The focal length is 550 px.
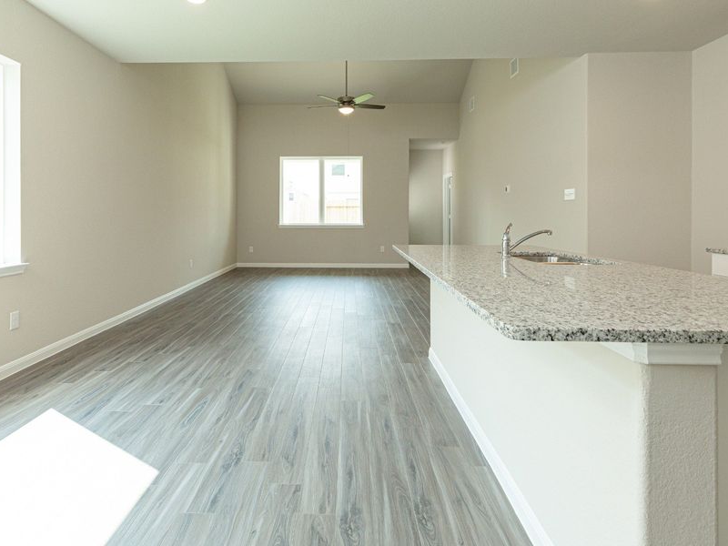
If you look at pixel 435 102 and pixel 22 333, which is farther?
pixel 435 102

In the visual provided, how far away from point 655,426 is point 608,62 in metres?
5.28

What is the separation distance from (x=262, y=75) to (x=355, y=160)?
2479 millimetres

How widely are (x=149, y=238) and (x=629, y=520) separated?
5756 millimetres

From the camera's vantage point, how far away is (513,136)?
7.53 m

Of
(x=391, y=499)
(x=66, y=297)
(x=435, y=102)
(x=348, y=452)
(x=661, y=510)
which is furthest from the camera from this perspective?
(x=435, y=102)

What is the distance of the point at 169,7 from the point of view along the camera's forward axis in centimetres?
390

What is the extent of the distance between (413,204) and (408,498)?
12159 mm

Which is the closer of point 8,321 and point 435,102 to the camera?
point 8,321

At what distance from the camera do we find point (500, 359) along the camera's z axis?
7.46ft

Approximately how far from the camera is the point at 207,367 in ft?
12.2

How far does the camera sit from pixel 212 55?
16.6ft

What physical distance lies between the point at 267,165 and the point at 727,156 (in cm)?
808

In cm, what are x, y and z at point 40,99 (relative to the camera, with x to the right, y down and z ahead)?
(-231, -124, 378)

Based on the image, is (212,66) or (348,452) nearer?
(348,452)

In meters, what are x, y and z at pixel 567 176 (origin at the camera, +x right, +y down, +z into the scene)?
(2.14, -1.02, 5.94)

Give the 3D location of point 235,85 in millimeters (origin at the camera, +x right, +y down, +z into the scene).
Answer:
(-2450, -3550, 10267)

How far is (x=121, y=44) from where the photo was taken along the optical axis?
4610 millimetres

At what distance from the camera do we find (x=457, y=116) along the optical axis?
11.1m

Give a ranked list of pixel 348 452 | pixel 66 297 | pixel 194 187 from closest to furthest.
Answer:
pixel 348 452 → pixel 66 297 → pixel 194 187

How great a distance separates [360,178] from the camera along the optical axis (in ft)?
36.7

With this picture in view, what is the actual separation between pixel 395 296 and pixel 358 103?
3179 mm

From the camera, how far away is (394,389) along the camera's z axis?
331 cm
